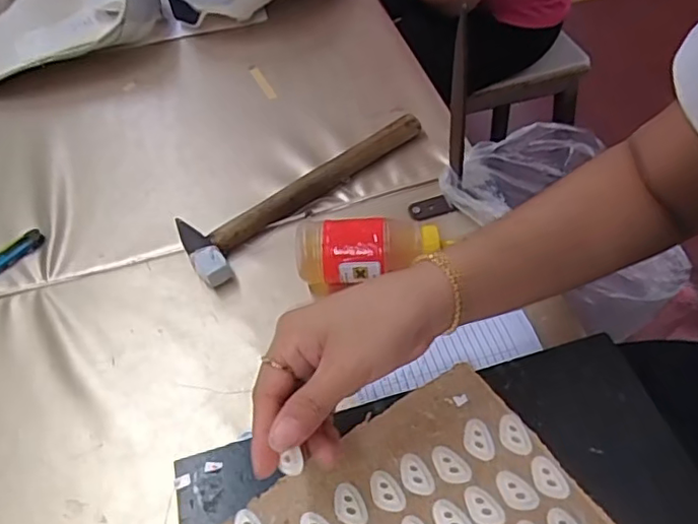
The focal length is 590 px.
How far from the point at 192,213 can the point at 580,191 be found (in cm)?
33.9

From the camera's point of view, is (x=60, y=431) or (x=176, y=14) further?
(x=176, y=14)

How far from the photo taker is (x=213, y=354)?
449mm

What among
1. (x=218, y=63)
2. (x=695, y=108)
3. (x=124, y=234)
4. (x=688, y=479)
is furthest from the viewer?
(x=218, y=63)

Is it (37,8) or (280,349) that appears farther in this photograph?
(37,8)

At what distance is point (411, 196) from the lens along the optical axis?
1.756ft

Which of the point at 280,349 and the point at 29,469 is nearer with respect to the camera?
the point at 280,349

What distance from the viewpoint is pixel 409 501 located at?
34.9 cm

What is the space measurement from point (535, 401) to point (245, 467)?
191 mm

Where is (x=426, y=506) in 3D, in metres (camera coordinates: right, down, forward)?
(0.046, 0.143, 0.346)

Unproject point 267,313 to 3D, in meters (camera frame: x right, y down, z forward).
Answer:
(-0.066, 0.041, 0.474)

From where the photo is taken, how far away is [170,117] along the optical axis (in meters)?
0.65

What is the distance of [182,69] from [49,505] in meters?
0.49

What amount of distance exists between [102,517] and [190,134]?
39.0 centimetres

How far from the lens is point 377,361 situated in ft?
1.04

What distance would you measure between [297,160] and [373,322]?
306mm

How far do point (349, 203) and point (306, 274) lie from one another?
103 mm

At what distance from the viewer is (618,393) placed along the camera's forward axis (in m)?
0.38

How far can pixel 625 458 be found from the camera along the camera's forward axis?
35.6 cm

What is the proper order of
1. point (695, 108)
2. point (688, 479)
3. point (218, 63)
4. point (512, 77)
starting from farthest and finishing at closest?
point (512, 77)
point (218, 63)
point (688, 479)
point (695, 108)

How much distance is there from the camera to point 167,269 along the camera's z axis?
50.9cm

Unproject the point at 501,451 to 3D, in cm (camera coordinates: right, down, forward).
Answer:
(9.4, 11.6, 36.2)

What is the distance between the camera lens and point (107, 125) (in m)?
0.64
